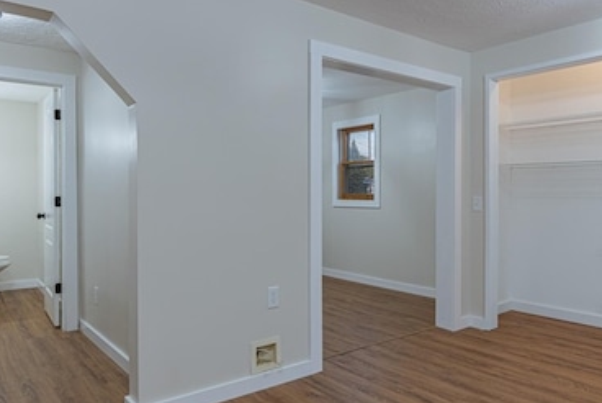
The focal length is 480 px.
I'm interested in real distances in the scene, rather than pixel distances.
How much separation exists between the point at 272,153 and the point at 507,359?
7.01ft

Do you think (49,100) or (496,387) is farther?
(49,100)

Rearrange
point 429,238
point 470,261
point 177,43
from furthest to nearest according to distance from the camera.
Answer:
point 429,238
point 470,261
point 177,43

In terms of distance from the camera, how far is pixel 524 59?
3722mm

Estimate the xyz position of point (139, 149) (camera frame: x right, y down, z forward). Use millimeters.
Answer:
(-788, -256, 2374)

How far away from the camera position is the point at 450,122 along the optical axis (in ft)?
13.1

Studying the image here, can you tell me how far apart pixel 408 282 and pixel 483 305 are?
1527mm

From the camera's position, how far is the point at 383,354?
11.2 ft

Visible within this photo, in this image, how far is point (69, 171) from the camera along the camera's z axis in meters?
4.03

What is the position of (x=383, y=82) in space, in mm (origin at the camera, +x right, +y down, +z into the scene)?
(891, -1270, 5020)

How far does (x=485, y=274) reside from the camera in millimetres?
3995

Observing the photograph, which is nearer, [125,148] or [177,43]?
[177,43]

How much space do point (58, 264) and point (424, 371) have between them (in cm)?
311

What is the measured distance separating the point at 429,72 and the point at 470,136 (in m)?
0.73

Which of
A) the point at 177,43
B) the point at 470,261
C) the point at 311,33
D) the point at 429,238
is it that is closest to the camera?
the point at 177,43

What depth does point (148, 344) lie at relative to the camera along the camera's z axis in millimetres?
2413

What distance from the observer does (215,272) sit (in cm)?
263

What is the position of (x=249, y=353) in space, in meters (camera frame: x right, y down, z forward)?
(-0.29, 0.87, 2.76)

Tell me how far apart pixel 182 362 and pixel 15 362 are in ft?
5.15

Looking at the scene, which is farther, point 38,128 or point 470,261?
point 38,128

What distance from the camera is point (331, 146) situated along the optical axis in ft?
22.0

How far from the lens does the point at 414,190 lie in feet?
17.7

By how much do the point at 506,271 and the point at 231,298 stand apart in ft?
10.0
